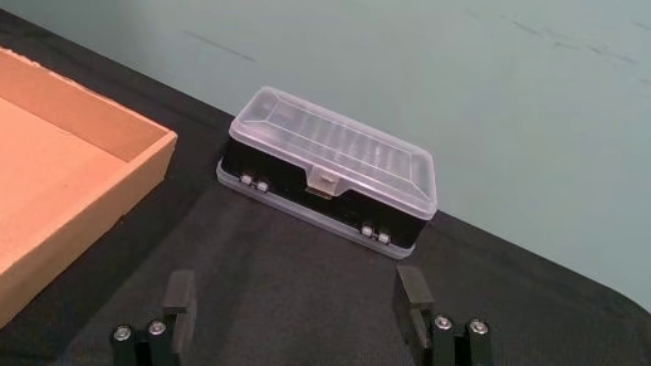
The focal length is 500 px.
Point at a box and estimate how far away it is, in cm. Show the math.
Location: (324, 167)
Endpoints: (230, 129), (433, 214)
Size in the image = sqrt((433 - 230)^2 + (214 - 129)^2) = 220 px
Real size: about 15.8 cm
Distance from the camera = focal length * real size / size in the image = 500 * 15.8 / 220 = 35.9 cm
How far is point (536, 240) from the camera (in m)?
0.69
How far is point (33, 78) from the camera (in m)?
0.36
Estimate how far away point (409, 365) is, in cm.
28.6
